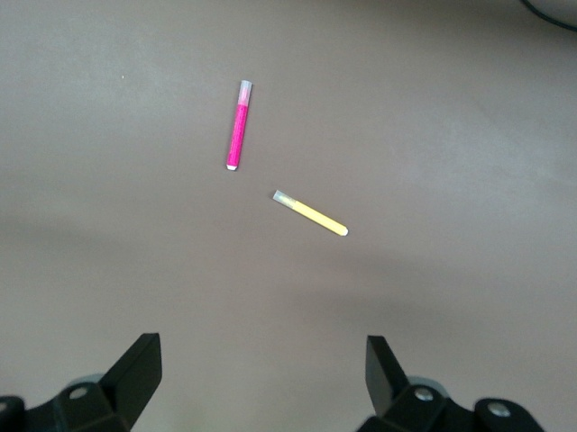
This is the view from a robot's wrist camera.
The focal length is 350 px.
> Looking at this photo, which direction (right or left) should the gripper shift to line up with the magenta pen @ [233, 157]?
left
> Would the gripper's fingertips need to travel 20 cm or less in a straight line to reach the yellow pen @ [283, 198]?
no
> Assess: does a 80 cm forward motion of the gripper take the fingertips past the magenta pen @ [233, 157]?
yes
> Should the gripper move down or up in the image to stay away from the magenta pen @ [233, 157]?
down
